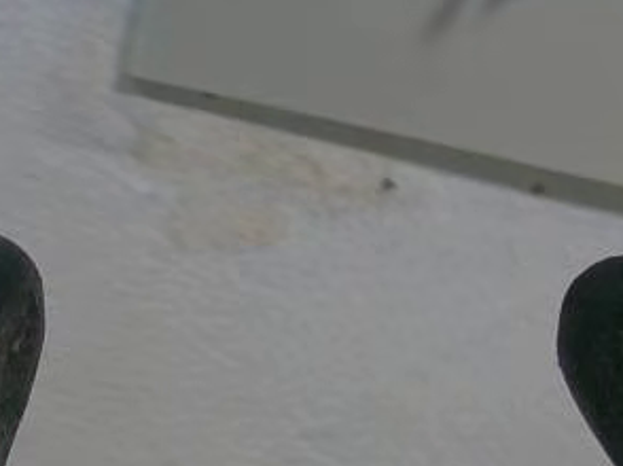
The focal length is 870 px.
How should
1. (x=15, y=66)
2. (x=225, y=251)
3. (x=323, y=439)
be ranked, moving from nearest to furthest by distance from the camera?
(x=15, y=66) < (x=225, y=251) < (x=323, y=439)

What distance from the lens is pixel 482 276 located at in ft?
1.05

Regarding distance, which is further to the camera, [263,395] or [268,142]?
[263,395]

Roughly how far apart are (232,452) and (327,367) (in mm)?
54

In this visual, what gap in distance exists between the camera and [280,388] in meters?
0.33

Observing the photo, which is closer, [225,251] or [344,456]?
[225,251]

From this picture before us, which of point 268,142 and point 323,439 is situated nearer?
point 268,142

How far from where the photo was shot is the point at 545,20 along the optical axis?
0.27 m

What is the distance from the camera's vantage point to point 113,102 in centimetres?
25.9

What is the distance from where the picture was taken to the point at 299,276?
1.001 feet

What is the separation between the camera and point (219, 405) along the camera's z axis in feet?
1.08

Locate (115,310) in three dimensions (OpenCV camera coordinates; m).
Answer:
(-0.067, 0.027, 0.298)

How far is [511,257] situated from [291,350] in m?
0.09

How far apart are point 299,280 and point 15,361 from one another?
0.21 meters

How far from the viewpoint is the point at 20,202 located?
270 mm

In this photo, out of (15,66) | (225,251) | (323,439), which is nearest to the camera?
(15,66)

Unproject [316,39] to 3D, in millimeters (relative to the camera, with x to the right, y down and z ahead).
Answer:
(2, -58, 260)

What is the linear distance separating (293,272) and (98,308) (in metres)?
0.07

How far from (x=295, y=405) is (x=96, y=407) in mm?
75

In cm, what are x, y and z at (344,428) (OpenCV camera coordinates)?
(1.3, 7.8, 34.9)

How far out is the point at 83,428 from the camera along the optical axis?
1.062ft

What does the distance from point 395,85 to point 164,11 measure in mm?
75

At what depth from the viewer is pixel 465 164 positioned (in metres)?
0.29
